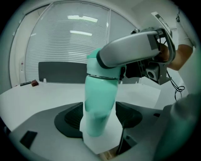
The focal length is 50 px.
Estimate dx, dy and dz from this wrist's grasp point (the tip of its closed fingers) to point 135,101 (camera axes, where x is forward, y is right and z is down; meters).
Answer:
(0.204, 0.277, 0.128)

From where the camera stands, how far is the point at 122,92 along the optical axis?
46.8 cm

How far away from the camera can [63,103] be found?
214 millimetres

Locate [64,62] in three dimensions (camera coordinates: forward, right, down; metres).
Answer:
(0.446, -0.402, -0.193)

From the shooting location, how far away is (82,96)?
1.069ft

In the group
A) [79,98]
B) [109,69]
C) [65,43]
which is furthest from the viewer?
[65,43]

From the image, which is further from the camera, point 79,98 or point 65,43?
point 65,43

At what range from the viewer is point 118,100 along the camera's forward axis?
0.332m

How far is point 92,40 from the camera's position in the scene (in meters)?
0.525

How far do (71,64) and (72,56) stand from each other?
0.347 feet

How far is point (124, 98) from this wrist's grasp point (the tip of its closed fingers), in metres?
0.340

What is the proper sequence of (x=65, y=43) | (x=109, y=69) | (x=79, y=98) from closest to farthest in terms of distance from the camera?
1. (x=109, y=69)
2. (x=79, y=98)
3. (x=65, y=43)

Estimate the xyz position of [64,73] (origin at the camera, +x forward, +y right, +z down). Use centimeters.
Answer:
(47.1, -42.0, -7.1)

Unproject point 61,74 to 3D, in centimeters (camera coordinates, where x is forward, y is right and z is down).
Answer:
(45.8, -45.8, -6.0)

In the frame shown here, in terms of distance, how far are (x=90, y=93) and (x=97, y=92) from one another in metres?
0.014

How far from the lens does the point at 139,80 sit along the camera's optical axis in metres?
1.050

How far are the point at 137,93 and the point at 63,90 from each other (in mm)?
785

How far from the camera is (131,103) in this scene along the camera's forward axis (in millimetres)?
300

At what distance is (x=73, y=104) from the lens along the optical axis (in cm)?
6.8

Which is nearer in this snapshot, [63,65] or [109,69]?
[109,69]

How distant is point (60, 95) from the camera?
27.4cm

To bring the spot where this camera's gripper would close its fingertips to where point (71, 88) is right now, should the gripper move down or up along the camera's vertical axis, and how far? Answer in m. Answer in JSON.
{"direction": "down", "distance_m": 0.033}

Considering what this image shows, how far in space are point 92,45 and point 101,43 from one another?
12.9cm

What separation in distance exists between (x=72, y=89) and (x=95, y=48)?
22.26 inches

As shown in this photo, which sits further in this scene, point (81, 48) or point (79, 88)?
point (81, 48)

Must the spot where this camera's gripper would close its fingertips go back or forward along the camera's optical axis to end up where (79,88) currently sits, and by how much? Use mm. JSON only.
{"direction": "forward", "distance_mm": 340}

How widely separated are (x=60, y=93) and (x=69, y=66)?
31.5 centimetres
